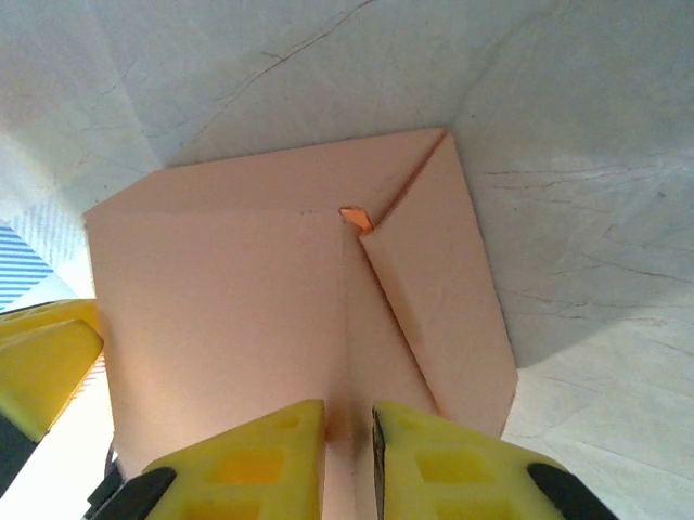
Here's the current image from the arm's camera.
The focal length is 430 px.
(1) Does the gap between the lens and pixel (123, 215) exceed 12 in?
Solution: Nope.
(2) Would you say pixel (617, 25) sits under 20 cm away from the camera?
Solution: Yep.
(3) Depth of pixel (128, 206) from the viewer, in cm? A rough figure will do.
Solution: Around 15 cm.
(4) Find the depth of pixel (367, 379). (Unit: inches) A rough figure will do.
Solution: Around 4 in.
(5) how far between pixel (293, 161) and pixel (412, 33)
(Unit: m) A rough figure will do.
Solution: Around 0.05 m.
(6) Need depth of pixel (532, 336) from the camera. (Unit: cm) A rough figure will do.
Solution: Around 14 cm.
